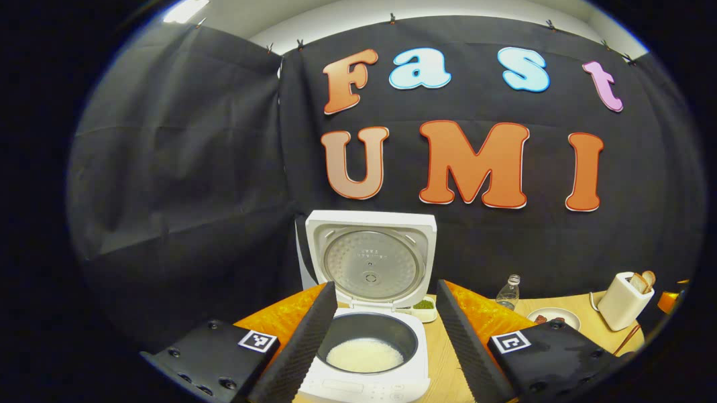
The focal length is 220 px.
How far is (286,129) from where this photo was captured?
1.059 meters

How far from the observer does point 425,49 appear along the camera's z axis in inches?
24.20

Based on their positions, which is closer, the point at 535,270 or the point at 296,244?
the point at 535,270

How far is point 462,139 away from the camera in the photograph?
600 mm

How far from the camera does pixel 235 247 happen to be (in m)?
0.763

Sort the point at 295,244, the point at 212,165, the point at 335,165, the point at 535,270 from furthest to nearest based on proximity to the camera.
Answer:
the point at 295,244, the point at 335,165, the point at 212,165, the point at 535,270

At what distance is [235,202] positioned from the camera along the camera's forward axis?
789mm

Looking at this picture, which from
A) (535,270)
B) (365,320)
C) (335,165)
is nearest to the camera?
(365,320)

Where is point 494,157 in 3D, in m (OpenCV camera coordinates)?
(0.414, -0.154, 0.550)

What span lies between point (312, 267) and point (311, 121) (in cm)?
90.2

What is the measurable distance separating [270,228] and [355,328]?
0.697m

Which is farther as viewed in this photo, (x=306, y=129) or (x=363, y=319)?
(x=306, y=129)

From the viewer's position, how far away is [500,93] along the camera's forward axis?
501 millimetres

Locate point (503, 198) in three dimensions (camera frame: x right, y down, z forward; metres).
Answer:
(0.441, -0.011, 0.549)

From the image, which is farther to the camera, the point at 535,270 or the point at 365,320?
the point at 535,270

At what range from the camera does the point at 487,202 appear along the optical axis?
22.89 inches

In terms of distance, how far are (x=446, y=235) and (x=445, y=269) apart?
0.146 m

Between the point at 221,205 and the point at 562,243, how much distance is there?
1214 mm

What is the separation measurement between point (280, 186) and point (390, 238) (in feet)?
2.721

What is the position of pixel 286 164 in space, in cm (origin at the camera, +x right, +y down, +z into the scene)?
(-39.4, -22.2, 109.8)

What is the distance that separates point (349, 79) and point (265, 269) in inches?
42.28

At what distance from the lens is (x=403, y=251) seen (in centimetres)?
37.1

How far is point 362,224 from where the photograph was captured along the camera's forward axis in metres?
0.363
